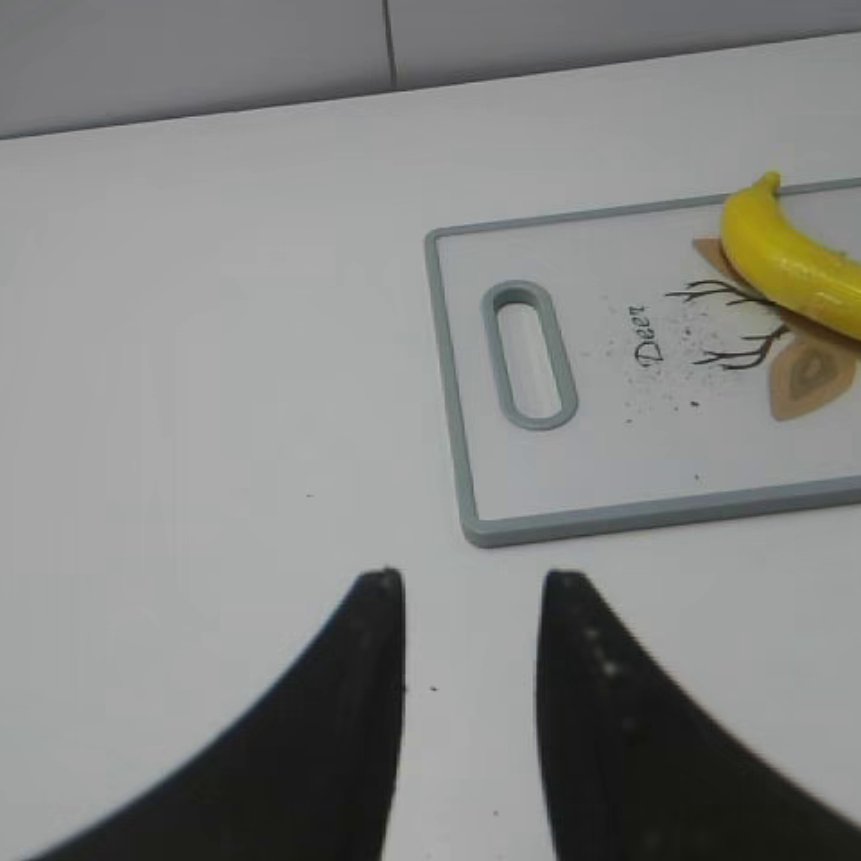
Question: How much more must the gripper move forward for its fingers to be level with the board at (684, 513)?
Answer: 26.4 cm

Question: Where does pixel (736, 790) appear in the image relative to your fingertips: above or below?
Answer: Below

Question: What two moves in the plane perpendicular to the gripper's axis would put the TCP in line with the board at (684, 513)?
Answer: Right: 10.3 cm, down: 11.8 cm

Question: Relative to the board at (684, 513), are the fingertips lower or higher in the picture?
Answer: Lower

